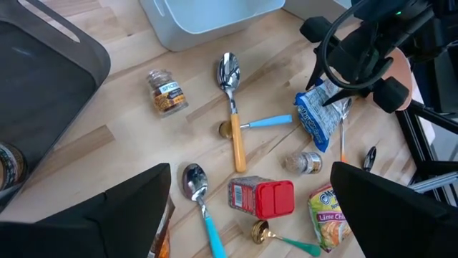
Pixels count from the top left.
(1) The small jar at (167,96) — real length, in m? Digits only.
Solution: 0.059
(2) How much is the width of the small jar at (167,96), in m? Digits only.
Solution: 0.038
